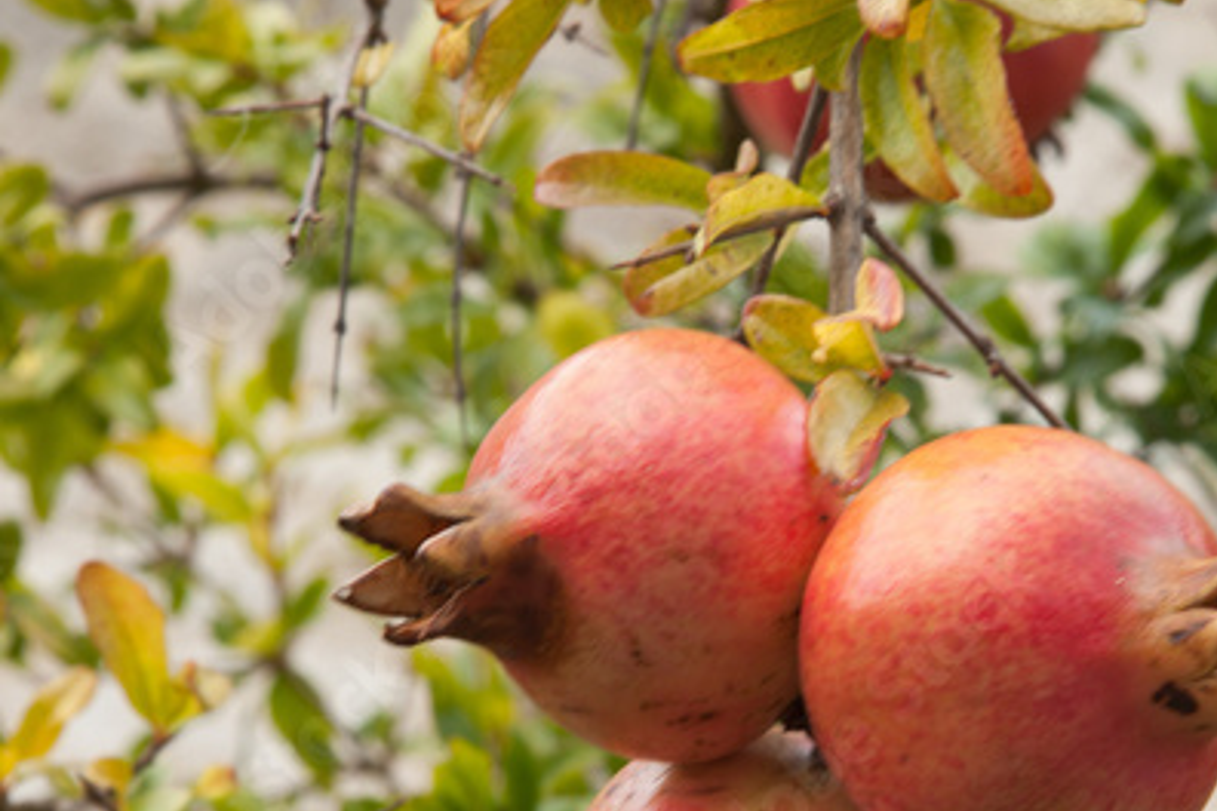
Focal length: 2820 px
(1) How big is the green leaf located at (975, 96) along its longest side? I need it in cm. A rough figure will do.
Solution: Around 4 cm long.
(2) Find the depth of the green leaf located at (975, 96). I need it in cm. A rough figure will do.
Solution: Roughly 53 cm from the viewpoint.
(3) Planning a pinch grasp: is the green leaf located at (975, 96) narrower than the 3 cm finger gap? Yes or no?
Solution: yes
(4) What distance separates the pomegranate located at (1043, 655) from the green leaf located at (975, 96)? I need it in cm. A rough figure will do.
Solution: I'd say 12 cm.
